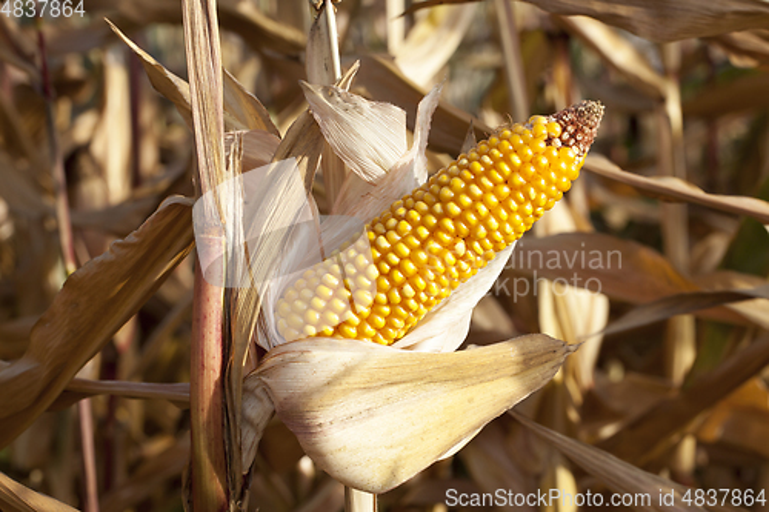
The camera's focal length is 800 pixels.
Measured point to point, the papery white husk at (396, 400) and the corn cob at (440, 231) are 8 cm apart.
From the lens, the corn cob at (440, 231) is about 39 cm away.
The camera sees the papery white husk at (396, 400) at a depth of 38 cm.
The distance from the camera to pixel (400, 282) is 40 cm.
